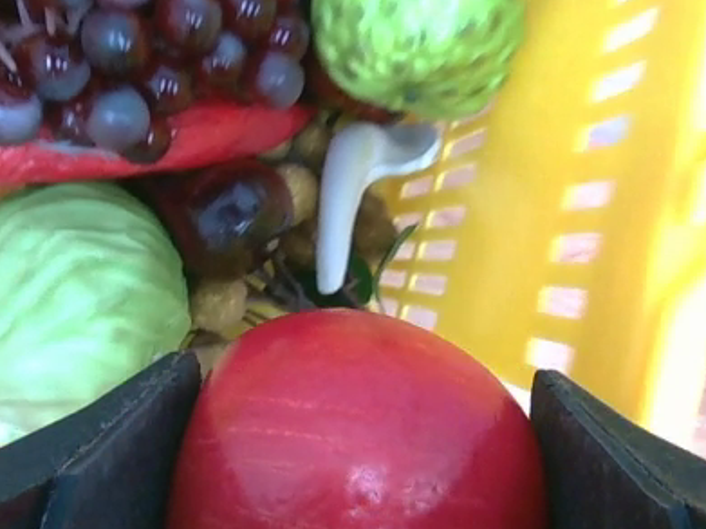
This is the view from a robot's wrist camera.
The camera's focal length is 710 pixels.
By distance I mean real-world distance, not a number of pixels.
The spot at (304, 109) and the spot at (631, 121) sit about 6 in from each other.
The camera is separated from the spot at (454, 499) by 4 in.
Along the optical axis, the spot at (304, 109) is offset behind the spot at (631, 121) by 5 in.
